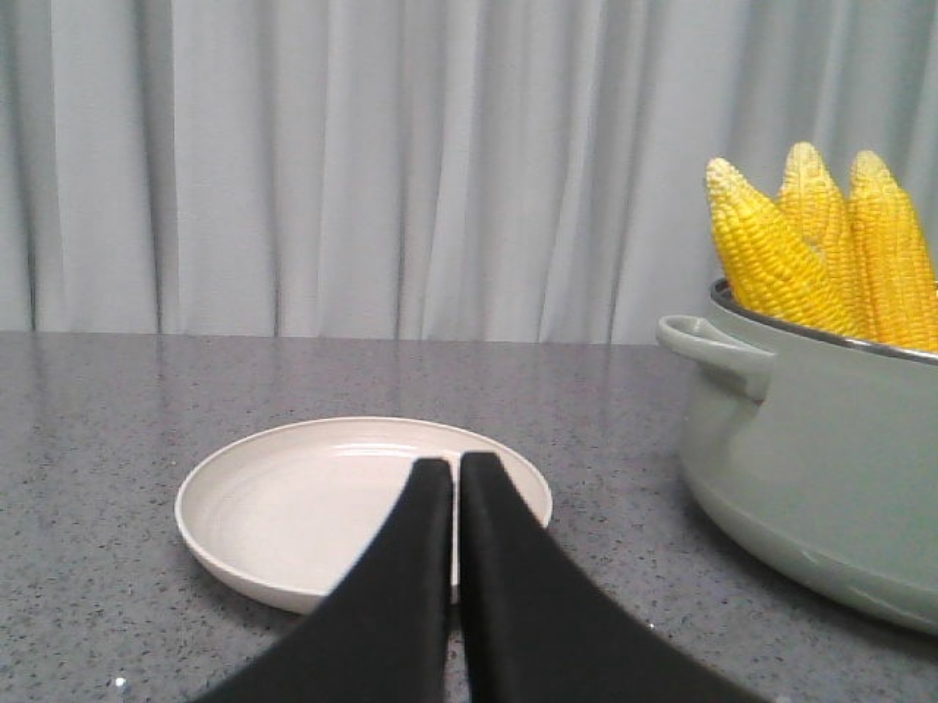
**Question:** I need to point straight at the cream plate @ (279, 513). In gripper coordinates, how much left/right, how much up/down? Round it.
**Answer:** 9 cm to the left, 18 cm down

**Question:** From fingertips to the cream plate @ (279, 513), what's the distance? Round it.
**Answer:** about 31 cm

